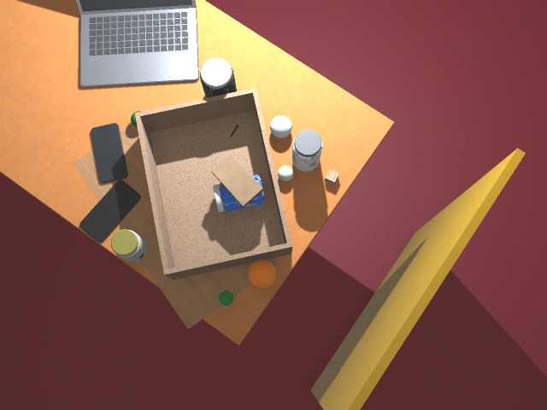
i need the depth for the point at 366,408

228cm

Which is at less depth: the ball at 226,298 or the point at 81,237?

the ball at 226,298

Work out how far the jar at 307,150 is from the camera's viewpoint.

148cm

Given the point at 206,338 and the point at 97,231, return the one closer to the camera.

the point at 97,231

